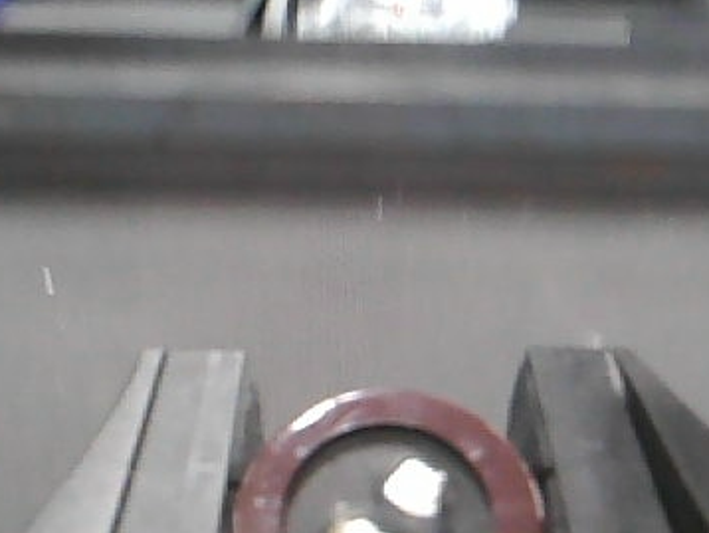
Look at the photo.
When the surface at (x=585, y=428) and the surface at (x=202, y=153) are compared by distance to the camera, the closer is the surface at (x=585, y=428).
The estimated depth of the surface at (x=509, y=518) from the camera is 9.3cm.
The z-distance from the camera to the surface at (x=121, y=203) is 66.5cm.
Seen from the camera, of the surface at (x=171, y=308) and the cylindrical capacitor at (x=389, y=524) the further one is the surface at (x=171, y=308).
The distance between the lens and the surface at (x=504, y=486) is 9.6cm.
